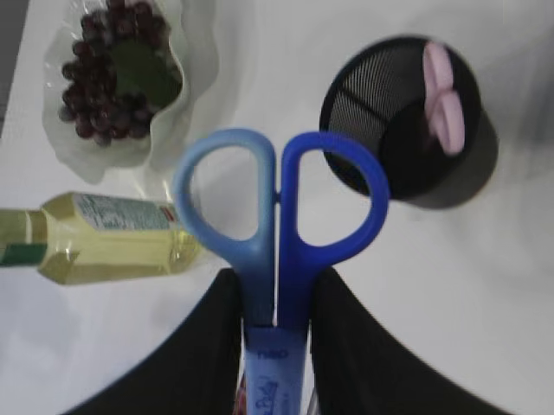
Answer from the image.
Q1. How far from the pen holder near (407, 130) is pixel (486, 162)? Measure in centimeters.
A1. Approx. 6.1 cm.

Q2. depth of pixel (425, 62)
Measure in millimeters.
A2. Approx. 205 mm.

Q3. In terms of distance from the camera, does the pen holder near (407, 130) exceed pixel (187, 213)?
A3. Yep.

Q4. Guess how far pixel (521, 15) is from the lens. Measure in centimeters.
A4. Approx. 28.3 cm.

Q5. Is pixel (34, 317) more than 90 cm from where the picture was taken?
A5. Nope.

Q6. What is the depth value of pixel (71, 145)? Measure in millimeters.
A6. Approx. 467 mm.

